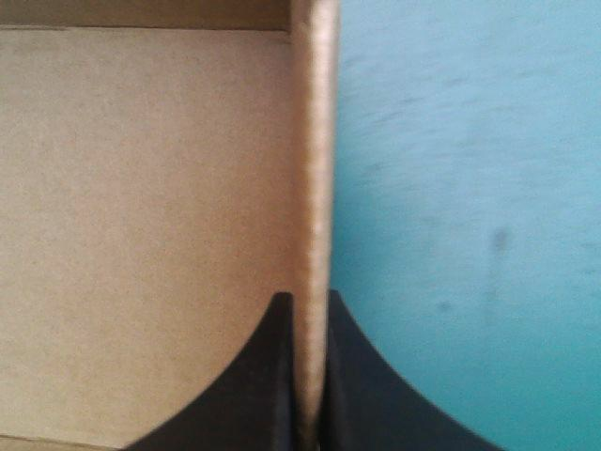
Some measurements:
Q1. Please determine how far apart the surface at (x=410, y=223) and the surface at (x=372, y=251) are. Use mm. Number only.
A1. 23

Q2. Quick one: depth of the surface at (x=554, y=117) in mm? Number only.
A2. 211

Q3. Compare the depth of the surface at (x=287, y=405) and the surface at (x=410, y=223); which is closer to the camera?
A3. surface at (x=287, y=405)

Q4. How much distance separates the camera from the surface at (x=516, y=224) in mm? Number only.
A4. 217

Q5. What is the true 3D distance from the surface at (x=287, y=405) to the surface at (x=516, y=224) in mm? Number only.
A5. 178

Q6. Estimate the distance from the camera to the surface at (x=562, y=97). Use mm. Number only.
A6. 209

